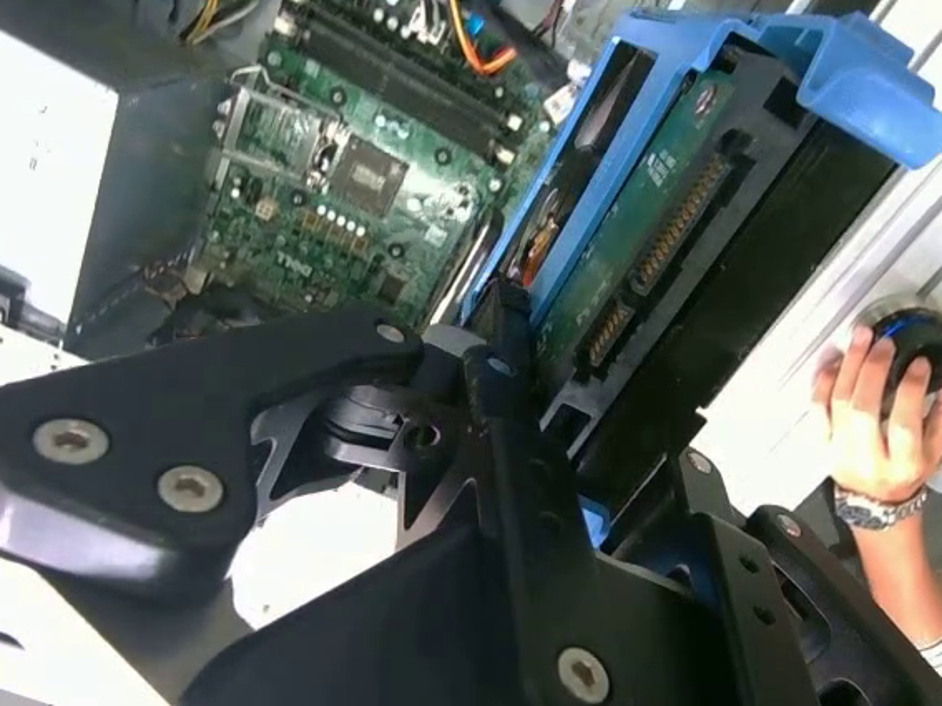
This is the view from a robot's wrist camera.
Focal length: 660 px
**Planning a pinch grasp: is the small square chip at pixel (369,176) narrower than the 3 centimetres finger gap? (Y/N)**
N.

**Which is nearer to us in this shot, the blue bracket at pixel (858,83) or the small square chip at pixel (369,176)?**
blue bracket

